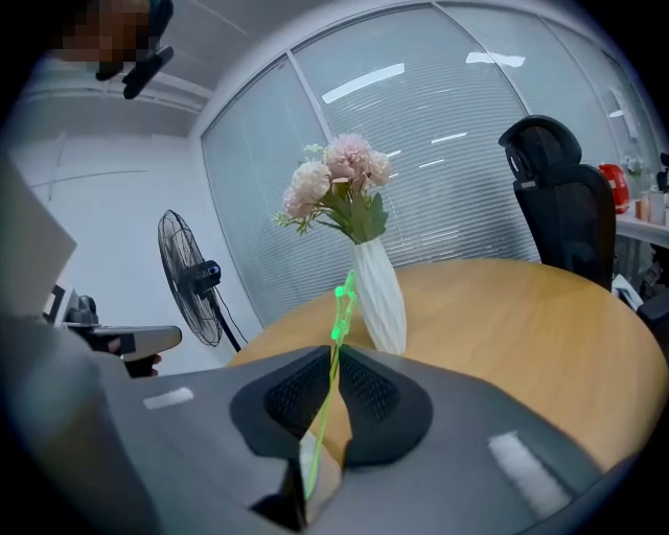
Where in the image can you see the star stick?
(332,359)

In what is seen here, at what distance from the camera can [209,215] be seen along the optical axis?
1144mm

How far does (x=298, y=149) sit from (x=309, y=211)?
34.31 inches

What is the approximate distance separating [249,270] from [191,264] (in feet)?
1.587

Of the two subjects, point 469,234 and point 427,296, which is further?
point 469,234

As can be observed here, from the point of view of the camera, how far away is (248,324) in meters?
1.247

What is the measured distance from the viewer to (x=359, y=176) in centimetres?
16.7

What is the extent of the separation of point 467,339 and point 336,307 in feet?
1.348

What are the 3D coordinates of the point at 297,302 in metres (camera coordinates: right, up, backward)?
(-0.258, -0.253, -1.088)

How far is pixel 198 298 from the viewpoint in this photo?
2.520ft

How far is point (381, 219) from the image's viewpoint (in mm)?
216

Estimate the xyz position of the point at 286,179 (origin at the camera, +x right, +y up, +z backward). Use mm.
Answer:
(-281, 525, -858)

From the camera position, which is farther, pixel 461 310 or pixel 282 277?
pixel 282 277

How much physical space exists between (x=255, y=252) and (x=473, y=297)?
1235 millimetres

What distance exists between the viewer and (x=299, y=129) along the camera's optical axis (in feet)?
2.429

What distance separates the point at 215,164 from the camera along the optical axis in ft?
3.419

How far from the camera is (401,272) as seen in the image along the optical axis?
2.299ft

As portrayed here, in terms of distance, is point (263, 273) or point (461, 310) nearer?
point (461, 310)
